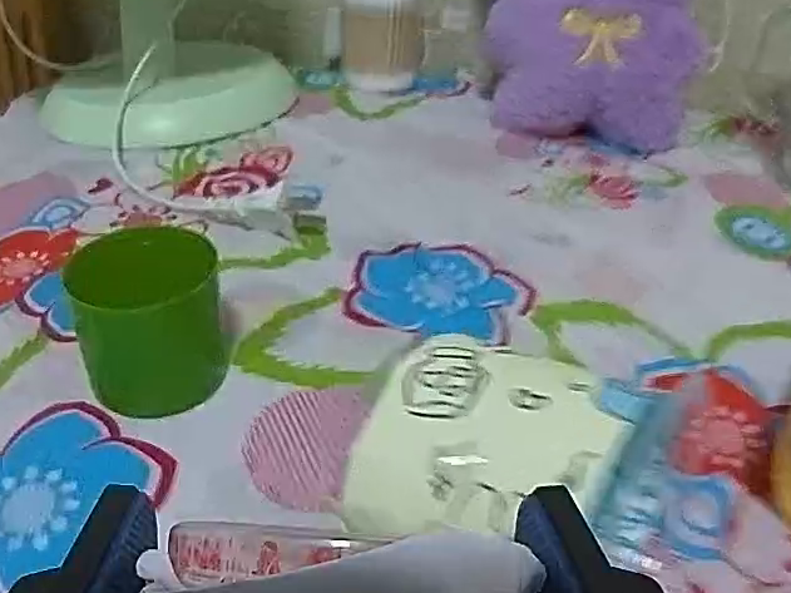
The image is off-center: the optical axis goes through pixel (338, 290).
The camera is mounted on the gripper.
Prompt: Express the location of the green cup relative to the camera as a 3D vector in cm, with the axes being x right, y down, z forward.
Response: (-6.6, 1.0, 23.2)

